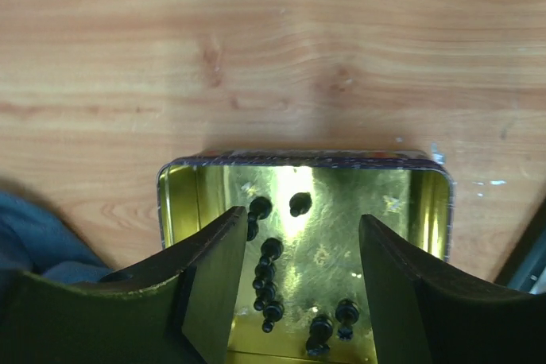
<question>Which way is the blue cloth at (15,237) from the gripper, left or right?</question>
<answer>left</answer>
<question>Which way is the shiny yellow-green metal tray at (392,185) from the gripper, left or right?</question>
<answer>right</answer>
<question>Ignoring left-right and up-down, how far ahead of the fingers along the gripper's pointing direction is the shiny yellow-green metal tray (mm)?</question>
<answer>64</answer>
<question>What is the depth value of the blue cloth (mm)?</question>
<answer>271</answer>
